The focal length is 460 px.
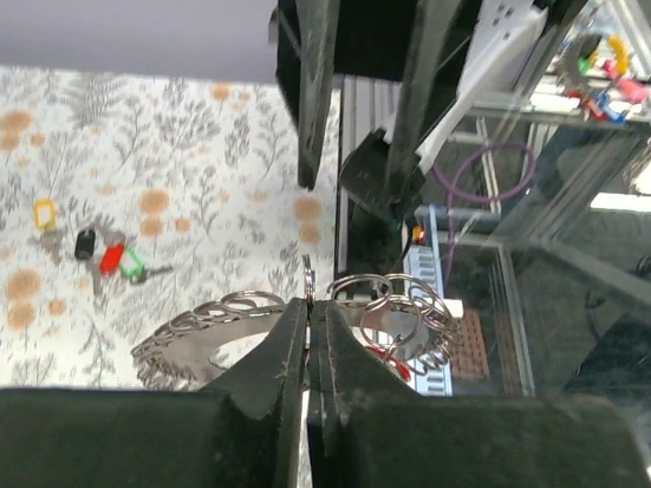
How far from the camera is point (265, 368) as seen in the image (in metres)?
0.087

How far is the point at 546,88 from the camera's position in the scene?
0.788 metres

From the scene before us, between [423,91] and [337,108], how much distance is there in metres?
0.618

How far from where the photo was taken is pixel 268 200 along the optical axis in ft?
2.036

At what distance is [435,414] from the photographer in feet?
0.107

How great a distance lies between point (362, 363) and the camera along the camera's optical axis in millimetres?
90

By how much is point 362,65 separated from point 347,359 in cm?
13.5

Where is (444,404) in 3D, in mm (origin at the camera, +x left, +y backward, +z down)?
(-9, -33, 12)

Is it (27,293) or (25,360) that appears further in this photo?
(27,293)

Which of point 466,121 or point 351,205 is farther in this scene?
point 466,121

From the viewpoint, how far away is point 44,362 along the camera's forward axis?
19.13 inches

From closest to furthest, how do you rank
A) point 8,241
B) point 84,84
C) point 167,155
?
point 8,241
point 167,155
point 84,84

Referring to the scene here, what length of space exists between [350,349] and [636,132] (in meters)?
0.849

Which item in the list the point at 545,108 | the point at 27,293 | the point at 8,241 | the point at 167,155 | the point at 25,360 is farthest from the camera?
the point at 545,108

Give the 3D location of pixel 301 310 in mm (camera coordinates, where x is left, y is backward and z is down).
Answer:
(7, -128, 18)

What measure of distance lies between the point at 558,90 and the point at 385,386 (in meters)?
0.859

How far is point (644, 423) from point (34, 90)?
932mm

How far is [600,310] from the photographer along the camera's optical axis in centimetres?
57.4

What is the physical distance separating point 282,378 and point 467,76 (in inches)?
17.37

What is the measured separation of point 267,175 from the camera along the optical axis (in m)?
0.643

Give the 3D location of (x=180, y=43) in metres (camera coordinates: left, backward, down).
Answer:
(0.235, -0.739, -0.325)

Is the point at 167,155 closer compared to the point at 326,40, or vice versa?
the point at 326,40

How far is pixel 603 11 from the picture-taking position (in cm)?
93.1
